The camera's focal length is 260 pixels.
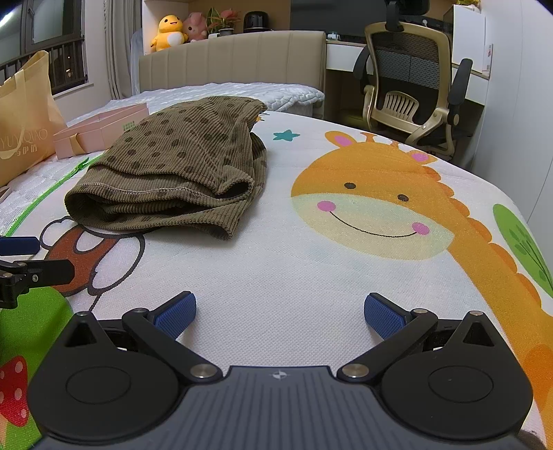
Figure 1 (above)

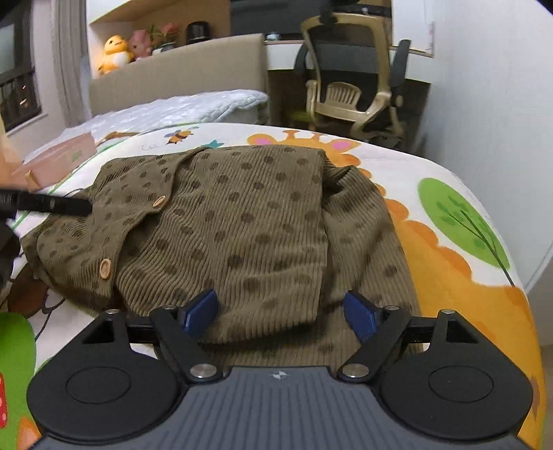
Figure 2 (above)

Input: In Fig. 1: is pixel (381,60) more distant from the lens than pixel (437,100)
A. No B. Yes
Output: B.
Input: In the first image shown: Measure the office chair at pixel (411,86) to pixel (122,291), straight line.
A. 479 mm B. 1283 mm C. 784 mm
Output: B.
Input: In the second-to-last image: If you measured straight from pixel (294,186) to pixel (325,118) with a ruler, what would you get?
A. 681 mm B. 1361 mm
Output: B.
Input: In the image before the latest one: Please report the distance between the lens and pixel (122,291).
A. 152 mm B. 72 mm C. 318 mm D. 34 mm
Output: A.
